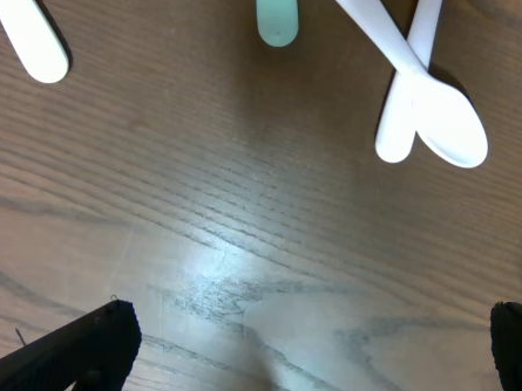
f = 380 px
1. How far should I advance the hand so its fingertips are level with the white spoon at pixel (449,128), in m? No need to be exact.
About 0.14 meters along the axis.
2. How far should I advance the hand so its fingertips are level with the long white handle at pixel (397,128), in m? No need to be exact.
About 0.14 meters along the axis.
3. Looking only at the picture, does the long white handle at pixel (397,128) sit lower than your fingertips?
No.
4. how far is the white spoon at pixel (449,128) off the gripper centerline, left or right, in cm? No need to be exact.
From here, 8 centimeters right.
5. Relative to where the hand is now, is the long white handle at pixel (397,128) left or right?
I'd say right.
